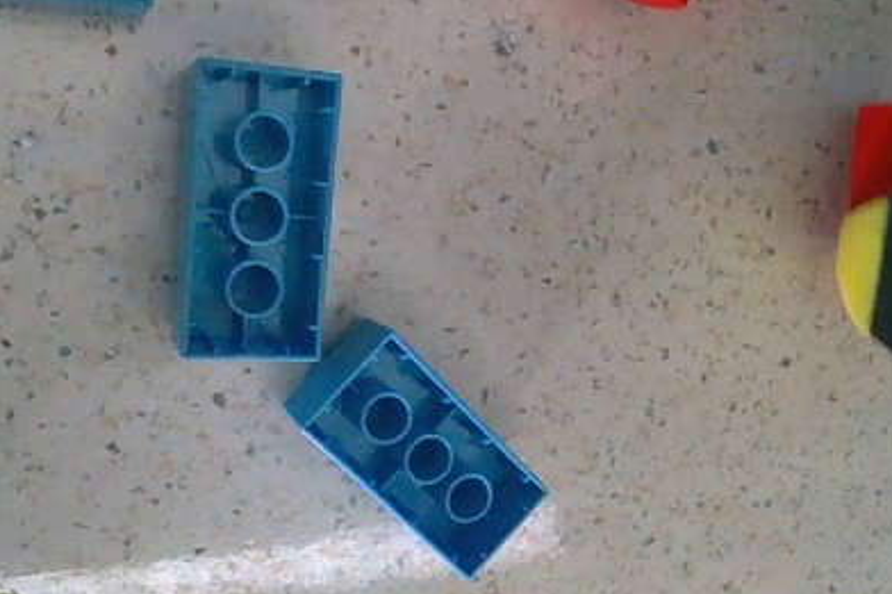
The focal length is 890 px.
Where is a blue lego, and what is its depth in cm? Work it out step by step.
Position in the image: (376, 410)
Edges: (374, 492), (460, 401)
Apparent size = sqrt((460 - 374)^2 + (492 - 401)^2) = 125 px
Physical size ≈ 3.1 cm
Depth = focal length * physical size / apparent size = 890 * 3.1 / 125 = 22.1 cm
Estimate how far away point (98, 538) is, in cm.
21.8
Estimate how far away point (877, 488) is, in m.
0.30
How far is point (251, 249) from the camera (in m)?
0.20
